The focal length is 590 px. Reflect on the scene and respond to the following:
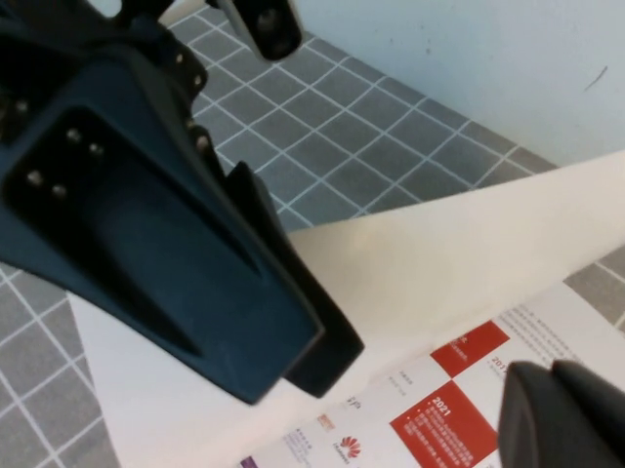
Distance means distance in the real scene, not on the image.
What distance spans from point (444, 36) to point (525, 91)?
0.086 meters

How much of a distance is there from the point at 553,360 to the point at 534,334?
19mm

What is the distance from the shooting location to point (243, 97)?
1.706ft

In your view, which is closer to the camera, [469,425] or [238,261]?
[238,261]

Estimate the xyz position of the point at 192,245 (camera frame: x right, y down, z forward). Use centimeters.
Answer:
(-2.2, 0.0, 11.0)

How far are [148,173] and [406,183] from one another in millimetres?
357

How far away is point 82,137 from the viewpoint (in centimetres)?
10.7

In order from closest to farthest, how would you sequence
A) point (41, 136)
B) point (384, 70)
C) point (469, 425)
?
point (41, 136) → point (469, 425) → point (384, 70)

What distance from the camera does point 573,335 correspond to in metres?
0.377

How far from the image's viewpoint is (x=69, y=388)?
36.8 centimetres

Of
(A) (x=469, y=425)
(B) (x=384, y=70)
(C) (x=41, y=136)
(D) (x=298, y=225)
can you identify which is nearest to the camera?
(C) (x=41, y=136)

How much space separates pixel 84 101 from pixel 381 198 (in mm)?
349

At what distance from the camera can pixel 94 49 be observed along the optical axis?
114 millimetres

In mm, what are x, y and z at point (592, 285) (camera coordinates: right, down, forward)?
(189, 26, 401)

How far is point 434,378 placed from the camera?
1.184 feet

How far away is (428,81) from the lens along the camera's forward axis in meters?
0.539

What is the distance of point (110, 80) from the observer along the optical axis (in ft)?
0.347

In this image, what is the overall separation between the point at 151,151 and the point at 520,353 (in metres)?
0.319

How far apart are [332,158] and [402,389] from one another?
0.195 m

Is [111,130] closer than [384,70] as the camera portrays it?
Yes

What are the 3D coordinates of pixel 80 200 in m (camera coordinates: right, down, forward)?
(-0.043, -0.009, 0.111)

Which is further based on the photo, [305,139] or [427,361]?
[305,139]

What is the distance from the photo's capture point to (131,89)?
0.347ft
